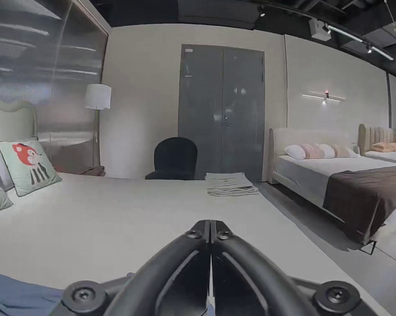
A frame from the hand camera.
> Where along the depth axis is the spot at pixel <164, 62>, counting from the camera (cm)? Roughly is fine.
263 centimeters
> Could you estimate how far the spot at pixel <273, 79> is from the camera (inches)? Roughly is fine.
108 inches
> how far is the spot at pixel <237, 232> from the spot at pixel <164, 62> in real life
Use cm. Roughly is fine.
279 centimeters
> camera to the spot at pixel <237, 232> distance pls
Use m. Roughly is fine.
0.64 meters
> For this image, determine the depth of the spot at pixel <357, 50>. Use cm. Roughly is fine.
251 centimeters
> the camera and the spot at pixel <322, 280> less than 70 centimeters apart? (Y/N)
Y
